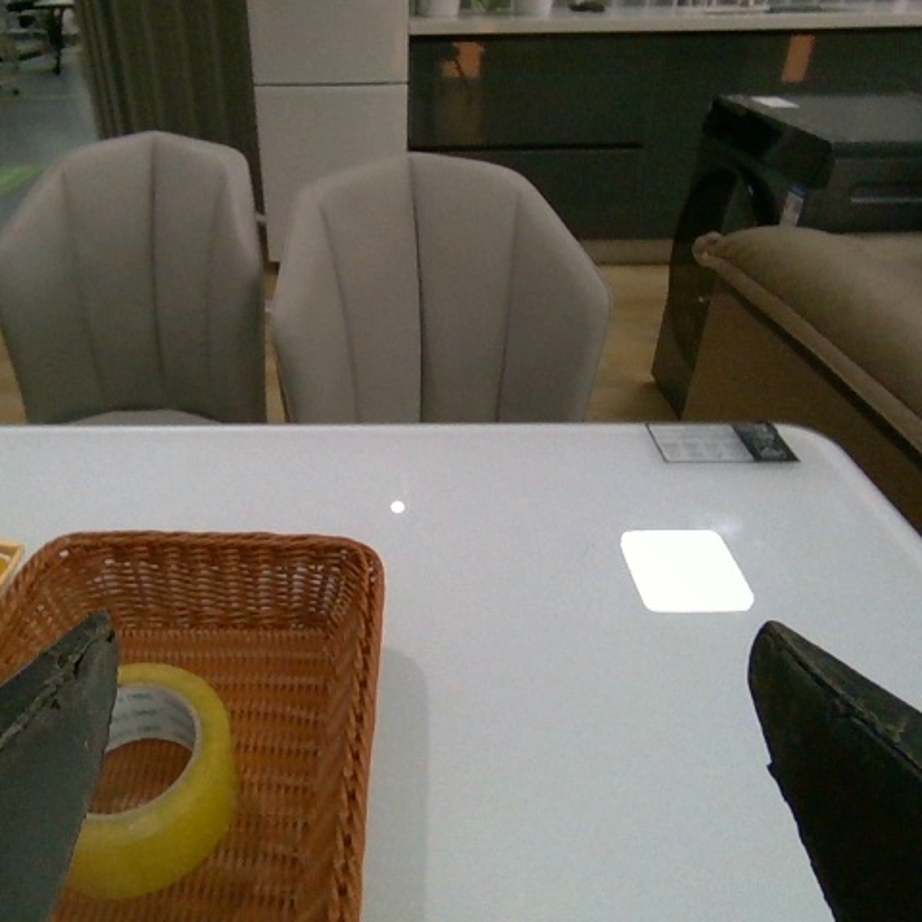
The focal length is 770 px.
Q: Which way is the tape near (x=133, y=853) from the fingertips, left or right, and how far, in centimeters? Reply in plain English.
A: The side-to-side move that centers the gripper on the tape near (x=133, y=853) is 12.1 centimeters left.
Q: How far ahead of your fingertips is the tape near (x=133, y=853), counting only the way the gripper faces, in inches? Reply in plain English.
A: Ignoring sideways offset, the tape near (x=133, y=853) is ahead of the fingertips along the gripper's pointing direction by 5.7 inches.
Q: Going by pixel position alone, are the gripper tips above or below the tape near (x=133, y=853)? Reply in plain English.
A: In the photo, the gripper tips are above the tape near (x=133, y=853).
